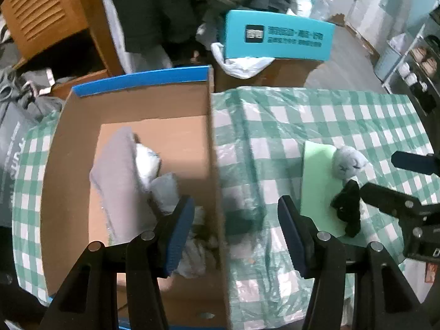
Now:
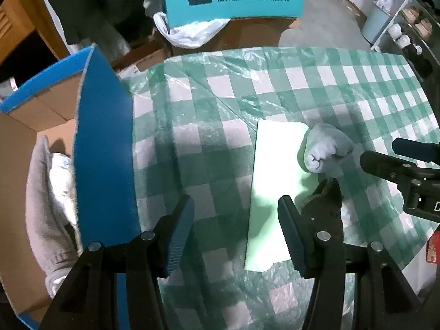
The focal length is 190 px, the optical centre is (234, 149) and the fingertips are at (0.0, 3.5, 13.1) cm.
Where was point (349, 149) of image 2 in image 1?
[364, 163]
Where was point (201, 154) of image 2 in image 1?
[270, 159]
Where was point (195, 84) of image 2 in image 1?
[263, 110]
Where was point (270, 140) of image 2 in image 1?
[312, 155]
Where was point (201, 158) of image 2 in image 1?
[270, 162]
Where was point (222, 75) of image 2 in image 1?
[280, 106]
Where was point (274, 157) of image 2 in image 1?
[315, 167]
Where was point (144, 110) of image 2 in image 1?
[224, 123]
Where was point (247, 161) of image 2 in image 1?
[298, 168]
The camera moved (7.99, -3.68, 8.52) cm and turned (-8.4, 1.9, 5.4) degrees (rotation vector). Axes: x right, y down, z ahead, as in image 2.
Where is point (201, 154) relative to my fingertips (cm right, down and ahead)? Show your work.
Match in image 1: (270, 159)
Lens distortion: small
With the camera's turn undone = (270, 159) rotated by (8.4, -1.9, -5.4) degrees = (263, 128)
Shift in x = 263 - 201 = 62 px
Pixels from centre = 263 - 234 = 29 px
Depth = (focal length * move right - pixels from centre * move ahead) / shift = (190 * 7.99 - 29 * 8.52) / 62 = (1518.1 - 247.08) / 62 = 1271.02 / 62 = 20.5 cm
Right of the camera = (x - centre x) * depth / focal length = (201 - 234) * 20.5 / 190 = -3.6 cm
Down from the camera = (y - centre y) * depth / focal length = (154 - 149) * 20.5 / 190 = 0.5 cm
Offset = (right, down, depth) - fingertips = (-3.6, 0.5, 20.5) - (0.0, 3.5, 13.1) = (-3.6, -3.0, 7.4) cm
Between the fingers? no
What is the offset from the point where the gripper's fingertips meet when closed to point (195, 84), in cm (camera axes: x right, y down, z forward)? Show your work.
Match in image 1: (263, 110)
Lens distortion: small
With the camera's turn undone = (263, 110) rotated by (8.4, -1.9, -5.4) degrees = (252, 78)
Shift in x = 252 - 195 = 57 px
Pixels from centre = 252 - 234 = 18 px
Depth = (focal length * move right - pixels from centre * move ahead) / shift = (190 * 7.99 - 18 * 8.52) / 57 = (1518.1 - 153.36) / 57 = 1364.74 / 57 = 23.9 cm
Right of the camera ≈ -5.2 cm
Down from the camera ≈ -8.7 cm
Offset = (right, down, depth) - fingertips = (-5.2, -8.7, 23.9) - (0.0, 3.5, 13.1) = (-5.2, -12.2, 10.8) cm
Between the fingers? no
